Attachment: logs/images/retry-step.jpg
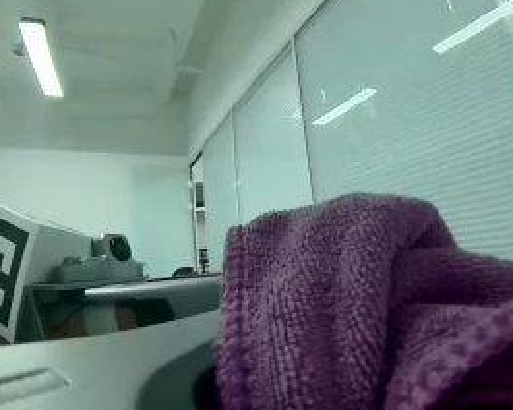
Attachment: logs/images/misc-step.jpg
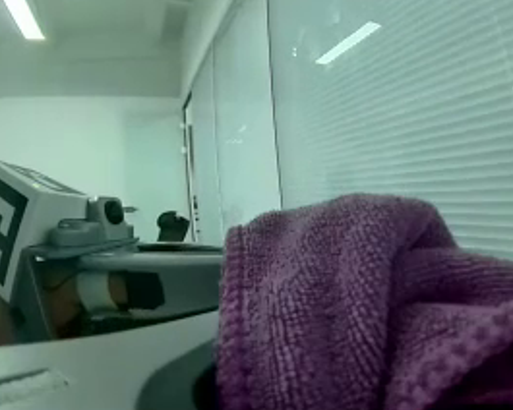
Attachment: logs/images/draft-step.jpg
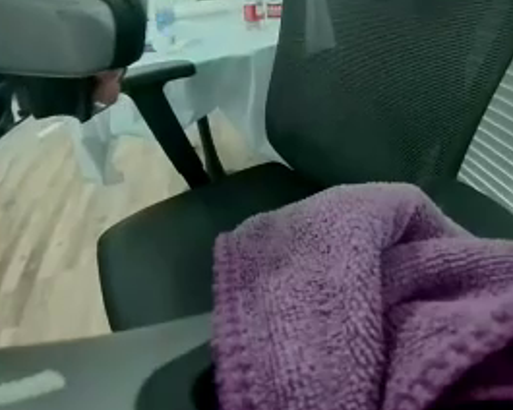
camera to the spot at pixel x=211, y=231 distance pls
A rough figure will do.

The spot at pixel x=211, y=231 sits about 2 ft away.

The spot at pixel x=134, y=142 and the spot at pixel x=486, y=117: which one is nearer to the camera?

Should be the spot at pixel x=486, y=117.

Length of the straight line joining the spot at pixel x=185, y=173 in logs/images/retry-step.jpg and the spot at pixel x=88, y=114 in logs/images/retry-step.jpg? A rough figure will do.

Estimated: 6 ft.

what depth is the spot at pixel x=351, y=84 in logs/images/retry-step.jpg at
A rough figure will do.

Roughly 4 ft.

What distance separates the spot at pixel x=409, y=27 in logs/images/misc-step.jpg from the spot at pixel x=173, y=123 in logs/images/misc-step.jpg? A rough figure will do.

roughly 14 ft

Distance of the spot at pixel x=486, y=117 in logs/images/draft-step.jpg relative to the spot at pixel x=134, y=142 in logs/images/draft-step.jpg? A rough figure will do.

approx 7 ft

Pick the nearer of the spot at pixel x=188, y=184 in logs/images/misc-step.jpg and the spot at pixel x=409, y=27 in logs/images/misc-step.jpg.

The spot at pixel x=409, y=27 in logs/images/misc-step.jpg, I think.

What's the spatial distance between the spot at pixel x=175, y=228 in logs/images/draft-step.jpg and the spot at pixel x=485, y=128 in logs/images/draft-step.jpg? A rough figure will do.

That's roughly 2 ft.

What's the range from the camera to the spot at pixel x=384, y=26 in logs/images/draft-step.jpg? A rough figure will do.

Somewhere near 1 ft.

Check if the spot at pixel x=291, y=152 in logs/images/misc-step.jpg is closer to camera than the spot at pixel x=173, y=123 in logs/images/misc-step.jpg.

Yes

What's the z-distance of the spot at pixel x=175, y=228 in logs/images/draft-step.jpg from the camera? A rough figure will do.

About 2 ft.

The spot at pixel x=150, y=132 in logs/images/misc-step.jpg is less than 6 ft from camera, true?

No

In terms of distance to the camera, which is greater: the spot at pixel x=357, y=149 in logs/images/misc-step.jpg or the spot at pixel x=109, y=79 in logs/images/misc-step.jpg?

the spot at pixel x=109, y=79 in logs/images/misc-step.jpg

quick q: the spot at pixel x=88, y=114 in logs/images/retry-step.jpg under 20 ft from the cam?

Yes

